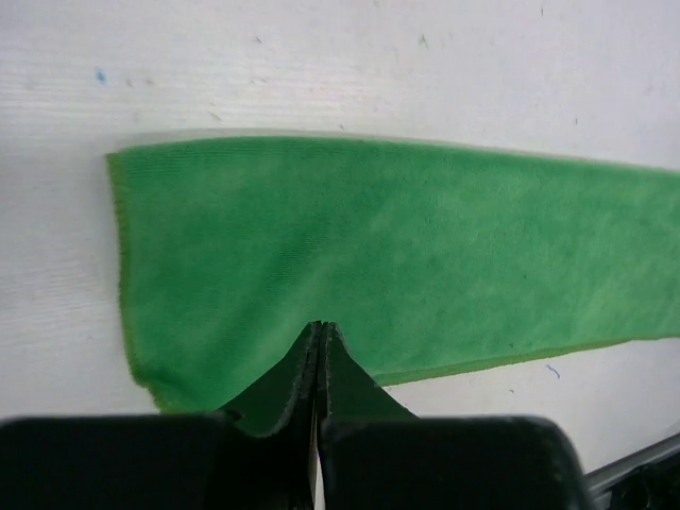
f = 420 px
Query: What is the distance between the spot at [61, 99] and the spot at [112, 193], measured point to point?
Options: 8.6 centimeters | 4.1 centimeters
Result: 4.1 centimeters
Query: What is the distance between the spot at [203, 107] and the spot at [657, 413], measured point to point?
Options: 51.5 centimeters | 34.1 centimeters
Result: 51.5 centimeters
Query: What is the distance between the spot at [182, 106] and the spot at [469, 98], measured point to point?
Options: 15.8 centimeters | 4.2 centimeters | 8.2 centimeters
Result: 15.8 centimeters
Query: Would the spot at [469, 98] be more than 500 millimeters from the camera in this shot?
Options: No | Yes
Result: No
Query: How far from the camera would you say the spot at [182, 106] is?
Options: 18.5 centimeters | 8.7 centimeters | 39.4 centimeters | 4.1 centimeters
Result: 18.5 centimeters
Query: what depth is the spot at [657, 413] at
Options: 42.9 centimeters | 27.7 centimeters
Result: 42.9 centimeters
